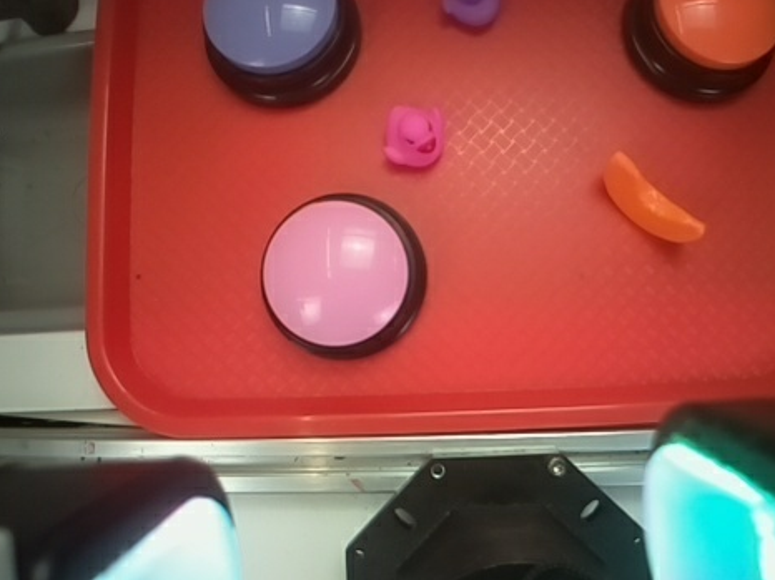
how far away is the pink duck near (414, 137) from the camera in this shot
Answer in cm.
Roughly 28.6 centimeters.
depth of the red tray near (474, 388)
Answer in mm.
About 301 millimeters from the camera.
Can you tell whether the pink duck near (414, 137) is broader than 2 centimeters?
yes
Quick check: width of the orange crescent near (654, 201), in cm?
I'd say 2.2 centimeters.
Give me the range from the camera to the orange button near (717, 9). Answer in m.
It's about 0.281 meters away.
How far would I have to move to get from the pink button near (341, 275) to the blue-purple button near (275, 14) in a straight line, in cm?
Roughly 14.1 centimeters.
